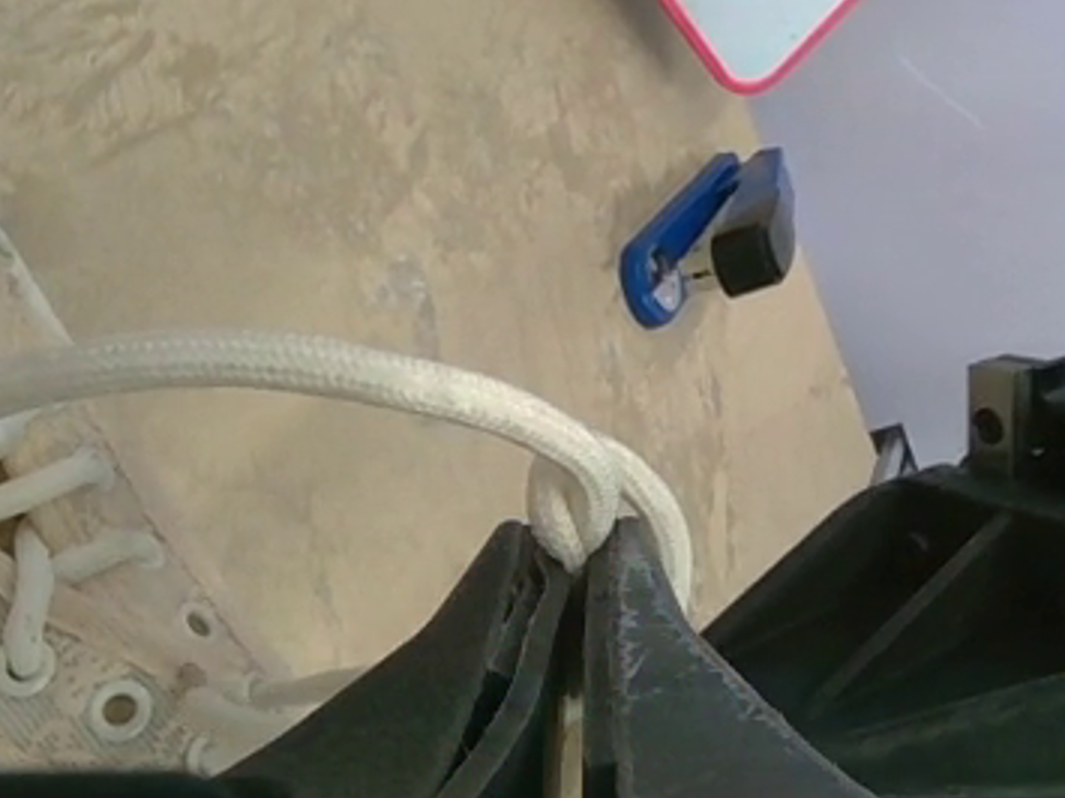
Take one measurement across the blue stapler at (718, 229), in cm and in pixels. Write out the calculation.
True span ≈ 7.9 cm
Opposite edges: (619, 267), (793, 201)
Span in the image = √((793 − 619)² + (267 − 201)²) = 186 px
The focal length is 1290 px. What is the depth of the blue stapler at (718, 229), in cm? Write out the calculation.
Depth = focal length × true span ÷ span in the image = 1290 × 7.9 ÷ 186 = 54.8 cm
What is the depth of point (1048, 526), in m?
0.19
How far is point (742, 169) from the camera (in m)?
0.63
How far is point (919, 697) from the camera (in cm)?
17.4
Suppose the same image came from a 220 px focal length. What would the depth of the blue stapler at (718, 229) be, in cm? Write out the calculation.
Depth = focal length × true span ÷ span in the image = 220 × 7.9 ÷ 186 = 9.3 cm
